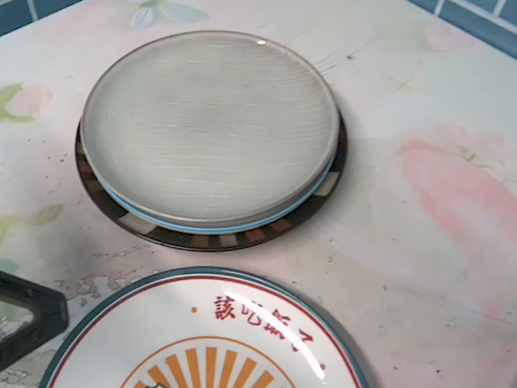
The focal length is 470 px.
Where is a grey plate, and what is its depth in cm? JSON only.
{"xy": [211, 131], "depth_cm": 38.8}
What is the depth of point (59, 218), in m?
0.381
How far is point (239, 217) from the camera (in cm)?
32.3
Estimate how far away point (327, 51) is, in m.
0.494
